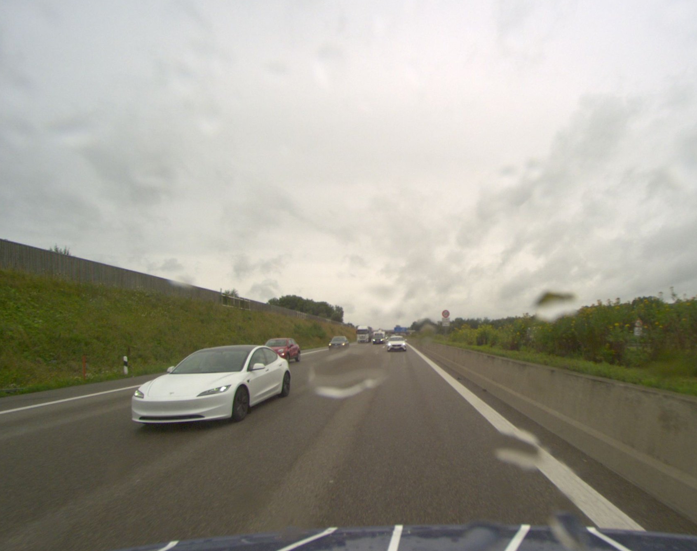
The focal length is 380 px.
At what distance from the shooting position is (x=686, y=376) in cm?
455

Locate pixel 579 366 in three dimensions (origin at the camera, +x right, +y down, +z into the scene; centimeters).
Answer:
(511, 195, 745)

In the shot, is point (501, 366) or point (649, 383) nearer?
point (649, 383)

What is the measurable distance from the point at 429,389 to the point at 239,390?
5677 millimetres

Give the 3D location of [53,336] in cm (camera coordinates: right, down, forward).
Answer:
(-1545, 345, 2212)

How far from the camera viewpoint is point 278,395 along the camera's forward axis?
941 centimetres

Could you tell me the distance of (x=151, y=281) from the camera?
4197 cm

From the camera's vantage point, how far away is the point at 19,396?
45.1 ft

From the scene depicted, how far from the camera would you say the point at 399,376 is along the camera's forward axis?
45.8 feet

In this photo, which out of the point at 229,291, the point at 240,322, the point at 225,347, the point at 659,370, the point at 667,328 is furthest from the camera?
the point at 229,291

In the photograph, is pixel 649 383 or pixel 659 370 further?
pixel 659 370

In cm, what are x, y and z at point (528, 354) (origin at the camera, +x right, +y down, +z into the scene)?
(582, 250, 1115)

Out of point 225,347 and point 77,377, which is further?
point 225,347

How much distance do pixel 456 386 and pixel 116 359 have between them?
21.0m

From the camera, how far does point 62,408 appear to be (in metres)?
10.8

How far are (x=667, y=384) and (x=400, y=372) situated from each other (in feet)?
38.2

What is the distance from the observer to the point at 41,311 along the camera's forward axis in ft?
81.6

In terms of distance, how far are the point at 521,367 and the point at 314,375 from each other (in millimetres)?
10510

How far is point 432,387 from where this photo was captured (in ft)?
35.5

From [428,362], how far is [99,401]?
14841mm

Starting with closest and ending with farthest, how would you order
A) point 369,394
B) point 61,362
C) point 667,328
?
point 667,328 < point 369,394 < point 61,362

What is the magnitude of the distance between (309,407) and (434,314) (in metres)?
29.4

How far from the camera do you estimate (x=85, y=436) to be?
7.14 m
